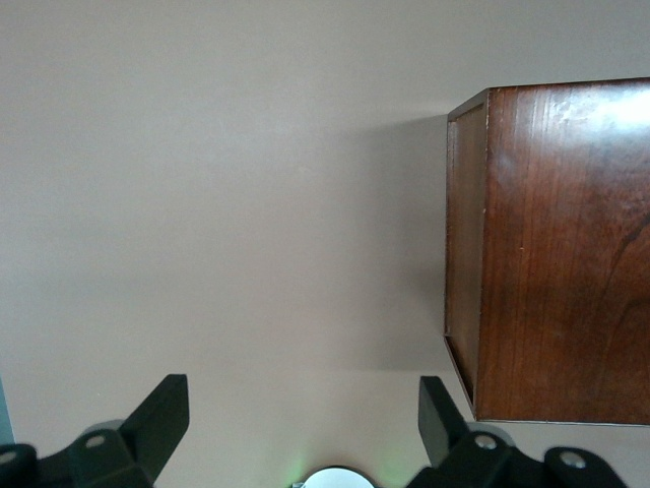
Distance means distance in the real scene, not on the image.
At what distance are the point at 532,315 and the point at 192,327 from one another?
1.741ft

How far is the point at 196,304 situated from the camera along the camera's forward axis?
26.39 inches

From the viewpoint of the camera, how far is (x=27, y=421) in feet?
2.50

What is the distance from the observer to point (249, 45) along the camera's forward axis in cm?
57.4

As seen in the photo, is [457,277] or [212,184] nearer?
[457,277]

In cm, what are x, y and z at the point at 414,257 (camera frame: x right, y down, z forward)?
(13.4, 1.4, 60.9)

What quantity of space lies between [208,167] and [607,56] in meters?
0.59

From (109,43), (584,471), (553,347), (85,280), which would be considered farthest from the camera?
(85,280)

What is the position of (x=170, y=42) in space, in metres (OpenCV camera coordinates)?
(-0.237, -0.309, 0.586)

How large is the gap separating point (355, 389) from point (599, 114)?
0.52 m

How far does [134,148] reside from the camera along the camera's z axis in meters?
0.63

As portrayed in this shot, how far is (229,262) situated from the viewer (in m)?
0.65

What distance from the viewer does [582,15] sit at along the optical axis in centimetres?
51.7

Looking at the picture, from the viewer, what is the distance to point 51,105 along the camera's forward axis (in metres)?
0.63

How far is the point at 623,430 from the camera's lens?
625 mm

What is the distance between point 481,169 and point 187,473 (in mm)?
750

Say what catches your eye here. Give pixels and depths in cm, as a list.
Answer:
- box [560, 255]: 37.9 cm

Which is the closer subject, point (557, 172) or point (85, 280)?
point (557, 172)
